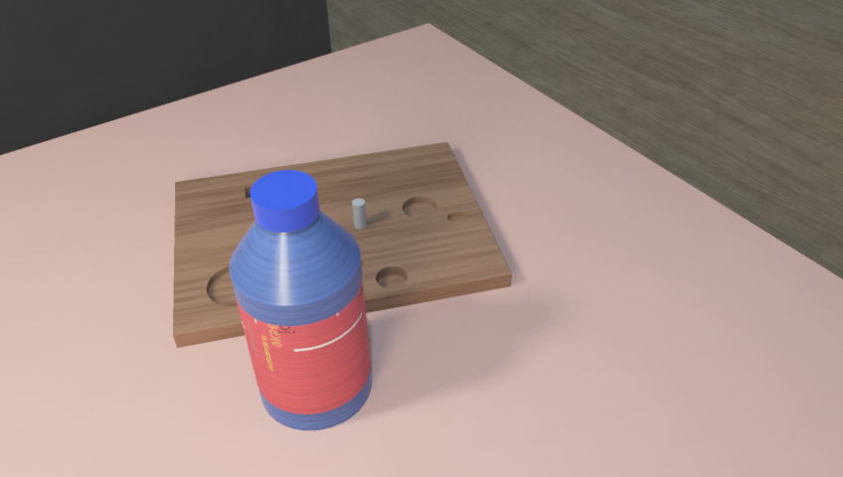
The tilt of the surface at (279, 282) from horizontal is 56 degrees.
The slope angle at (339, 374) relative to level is 90 degrees.
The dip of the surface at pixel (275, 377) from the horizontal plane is 90 degrees.
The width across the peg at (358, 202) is 0.9 cm.
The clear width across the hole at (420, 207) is 2.5 cm.
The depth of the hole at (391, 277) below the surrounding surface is 0.7 cm.
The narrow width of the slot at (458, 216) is 0.9 cm.
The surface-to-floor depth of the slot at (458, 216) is 0.4 cm.
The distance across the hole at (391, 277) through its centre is 2.1 cm.
